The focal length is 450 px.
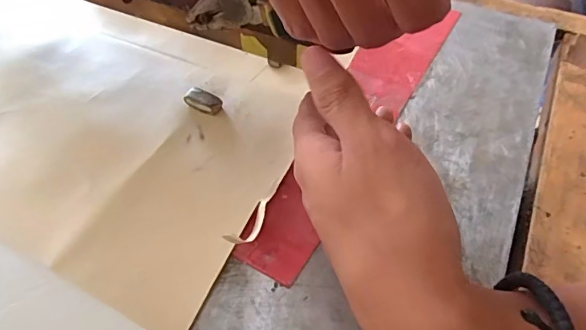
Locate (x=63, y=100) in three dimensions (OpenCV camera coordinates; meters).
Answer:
(-0.170, -0.048, 0.330)

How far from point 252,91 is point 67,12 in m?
0.20

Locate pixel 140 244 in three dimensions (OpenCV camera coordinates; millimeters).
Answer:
(-85, 44, 252)

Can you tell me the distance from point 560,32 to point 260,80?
27.5 cm

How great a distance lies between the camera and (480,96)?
336 mm

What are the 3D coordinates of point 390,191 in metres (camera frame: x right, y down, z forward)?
(0.036, 0.010, 0.166)

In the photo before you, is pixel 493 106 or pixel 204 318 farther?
pixel 493 106

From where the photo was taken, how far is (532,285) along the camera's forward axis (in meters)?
0.17

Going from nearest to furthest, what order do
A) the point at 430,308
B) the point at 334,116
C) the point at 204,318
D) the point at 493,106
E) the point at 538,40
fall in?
1. the point at 430,308
2. the point at 334,116
3. the point at 204,318
4. the point at 493,106
5. the point at 538,40

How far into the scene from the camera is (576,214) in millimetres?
269

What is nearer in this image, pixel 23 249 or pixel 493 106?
pixel 23 249

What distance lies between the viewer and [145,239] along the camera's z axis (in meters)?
0.25

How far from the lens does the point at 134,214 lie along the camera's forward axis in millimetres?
265

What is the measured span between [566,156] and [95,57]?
0.36 meters

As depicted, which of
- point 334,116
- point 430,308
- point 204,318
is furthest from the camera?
point 204,318

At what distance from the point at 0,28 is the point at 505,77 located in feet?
1.41

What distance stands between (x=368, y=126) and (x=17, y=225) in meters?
0.21

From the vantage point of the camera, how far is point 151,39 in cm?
37.4

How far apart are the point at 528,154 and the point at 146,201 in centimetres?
24.9

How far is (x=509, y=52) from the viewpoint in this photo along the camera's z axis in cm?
37.3

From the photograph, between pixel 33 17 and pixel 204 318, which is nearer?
pixel 204 318

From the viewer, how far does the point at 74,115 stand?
1.055 feet

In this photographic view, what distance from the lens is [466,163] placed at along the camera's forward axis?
29.3 centimetres
